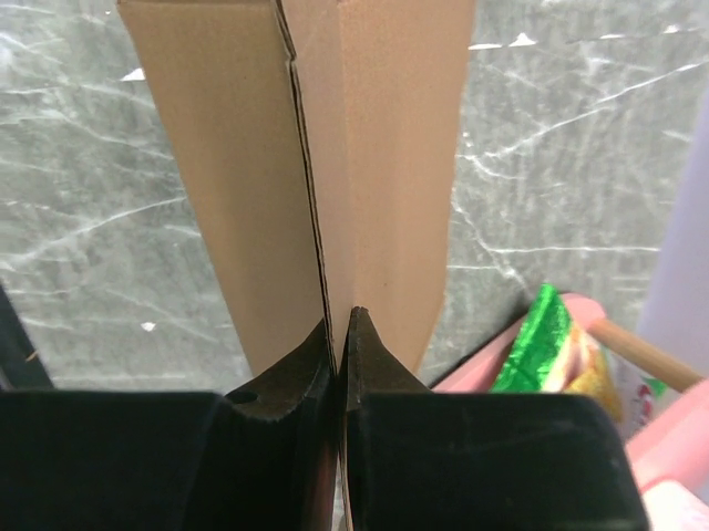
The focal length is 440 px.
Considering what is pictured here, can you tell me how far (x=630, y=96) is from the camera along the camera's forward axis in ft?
1.487

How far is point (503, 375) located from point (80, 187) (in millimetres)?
416

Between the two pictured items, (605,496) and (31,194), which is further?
(31,194)

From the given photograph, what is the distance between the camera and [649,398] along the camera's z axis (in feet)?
1.708

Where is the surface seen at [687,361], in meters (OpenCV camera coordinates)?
(0.467, 0.141, 0.620)

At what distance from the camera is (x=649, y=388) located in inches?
20.50

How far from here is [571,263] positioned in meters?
0.525

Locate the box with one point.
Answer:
(366, 134)

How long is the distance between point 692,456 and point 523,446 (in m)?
0.511

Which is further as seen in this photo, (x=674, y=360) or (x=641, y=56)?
(x=674, y=360)

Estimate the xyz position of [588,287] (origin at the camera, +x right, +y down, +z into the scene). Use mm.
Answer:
(293, 31, 562)

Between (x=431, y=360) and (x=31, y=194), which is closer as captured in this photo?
(x=31, y=194)

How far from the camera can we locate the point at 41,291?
28.9 cm

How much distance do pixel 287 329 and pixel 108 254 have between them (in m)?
0.221

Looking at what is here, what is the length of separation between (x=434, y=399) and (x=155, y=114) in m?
0.299

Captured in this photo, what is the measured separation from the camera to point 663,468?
0.388 m

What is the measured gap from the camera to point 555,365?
0.443 meters

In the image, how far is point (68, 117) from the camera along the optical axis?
257mm
